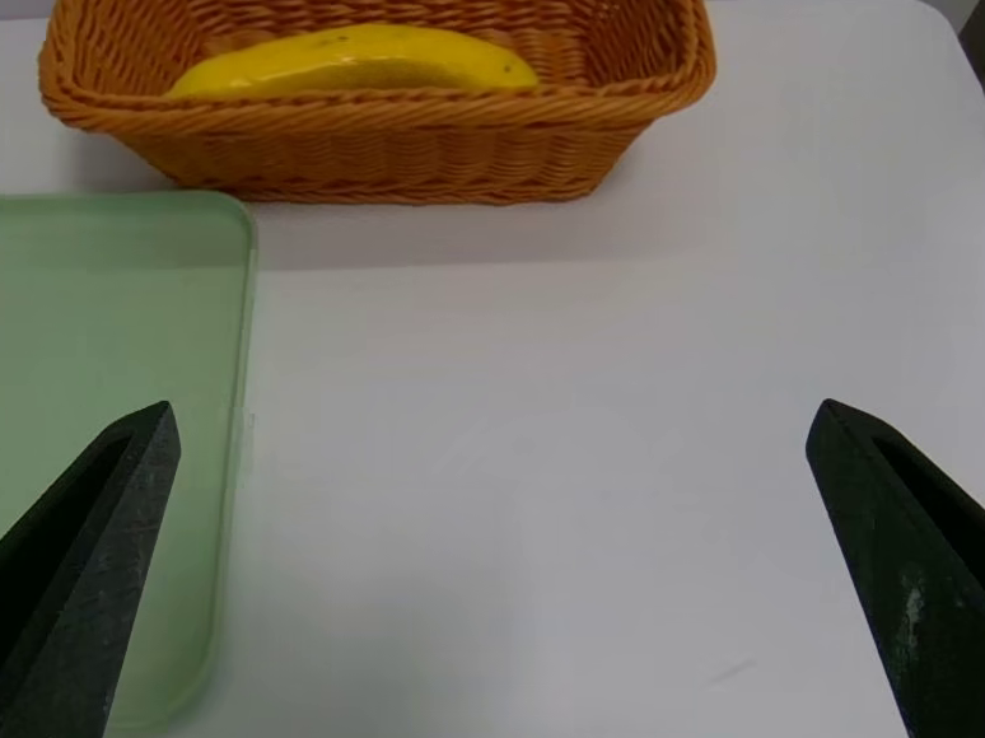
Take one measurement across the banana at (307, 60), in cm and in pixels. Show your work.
Actual size ≈ 16.0 cm
Opposite edges: (195, 65), (514, 53)
Size in the image = √((514 − 195)² + (65 − 53)²) = 319 px
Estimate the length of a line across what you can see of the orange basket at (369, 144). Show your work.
Actual size ≈ 27.3 cm
Opposite edges: (45, 101), (691, 101)
Size in the image = 691 − 45 = 646 px
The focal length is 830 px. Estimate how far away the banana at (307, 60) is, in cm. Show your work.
Depth = focal length × actual size ÷ size in the image = 830 × 16.0 ÷ 319 = 41.6 cm
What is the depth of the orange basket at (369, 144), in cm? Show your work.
Depth = focal length × actual size ÷ size in the image = 830 × 27.3 ÷ 646 = 35.1 cm
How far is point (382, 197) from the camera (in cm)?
42.7
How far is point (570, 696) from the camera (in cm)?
31.5
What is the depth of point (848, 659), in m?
0.319
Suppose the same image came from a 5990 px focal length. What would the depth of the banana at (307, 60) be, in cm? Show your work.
Depth = focal length × actual size ÷ size in the image = 5990 × 16.0 ÷ 319 = 300.4 cm
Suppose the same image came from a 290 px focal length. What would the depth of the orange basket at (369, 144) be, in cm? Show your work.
Depth = focal length × actual size ÷ size in the image = 290 × 27.3 ÷ 646 = 12.3 cm
